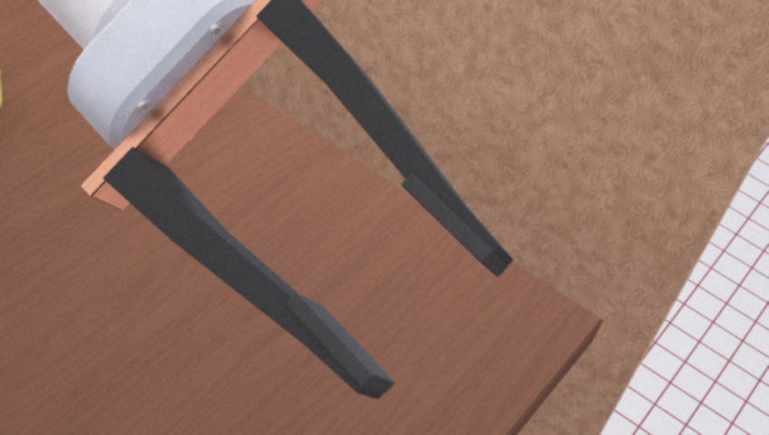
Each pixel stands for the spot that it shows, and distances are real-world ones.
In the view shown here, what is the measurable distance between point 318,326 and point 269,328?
46.2cm

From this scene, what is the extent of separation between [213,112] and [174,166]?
1.643ft

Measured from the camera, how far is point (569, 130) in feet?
3.878

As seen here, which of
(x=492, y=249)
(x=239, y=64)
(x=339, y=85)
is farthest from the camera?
(x=239, y=64)

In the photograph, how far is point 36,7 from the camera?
1.001 m

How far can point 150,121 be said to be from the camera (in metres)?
0.399

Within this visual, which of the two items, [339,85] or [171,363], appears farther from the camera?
[171,363]

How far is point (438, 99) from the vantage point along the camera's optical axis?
1.263m

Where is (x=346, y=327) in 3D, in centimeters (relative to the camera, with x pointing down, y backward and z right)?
(7.5, -83.4, -2.6)

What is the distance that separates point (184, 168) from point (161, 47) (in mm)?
522

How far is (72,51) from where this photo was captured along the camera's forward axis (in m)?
0.973

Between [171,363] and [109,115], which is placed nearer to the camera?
[109,115]

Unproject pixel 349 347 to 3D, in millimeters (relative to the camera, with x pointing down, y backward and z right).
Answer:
(39, -363, -10)

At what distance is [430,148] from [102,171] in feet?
3.022

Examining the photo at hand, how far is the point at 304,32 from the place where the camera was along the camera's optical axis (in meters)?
0.388

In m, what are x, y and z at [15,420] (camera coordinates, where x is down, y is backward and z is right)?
(0.123, -0.739, -0.223)

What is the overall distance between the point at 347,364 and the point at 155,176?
9.1cm

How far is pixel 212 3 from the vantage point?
391 millimetres

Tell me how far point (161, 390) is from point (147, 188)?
0.404 meters

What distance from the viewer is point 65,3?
16.26 inches

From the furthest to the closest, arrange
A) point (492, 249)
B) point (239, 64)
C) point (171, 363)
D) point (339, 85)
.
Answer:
point (171, 363) → point (239, 64) → point (339, 85) → point (492, 249)

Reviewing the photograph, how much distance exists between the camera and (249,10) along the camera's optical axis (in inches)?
15.67

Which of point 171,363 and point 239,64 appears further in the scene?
point 171,363
